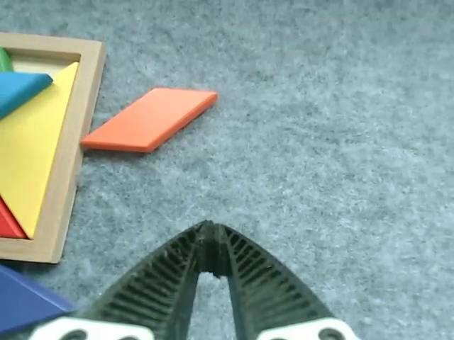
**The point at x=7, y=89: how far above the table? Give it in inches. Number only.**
0.7

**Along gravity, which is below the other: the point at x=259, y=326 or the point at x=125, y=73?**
point at x=125, y=73

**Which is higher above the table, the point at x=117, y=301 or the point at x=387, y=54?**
point at x=117, y=301

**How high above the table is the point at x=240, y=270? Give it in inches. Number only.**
2.5

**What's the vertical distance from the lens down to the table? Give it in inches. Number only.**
6.4

